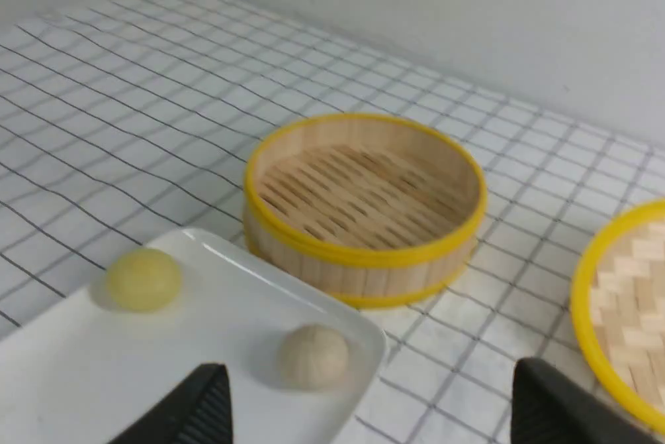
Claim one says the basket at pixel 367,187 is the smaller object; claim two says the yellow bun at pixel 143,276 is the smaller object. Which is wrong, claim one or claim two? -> claim one
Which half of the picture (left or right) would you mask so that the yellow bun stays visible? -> right
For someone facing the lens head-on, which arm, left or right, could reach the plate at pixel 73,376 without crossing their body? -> right
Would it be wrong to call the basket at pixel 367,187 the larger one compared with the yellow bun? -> no
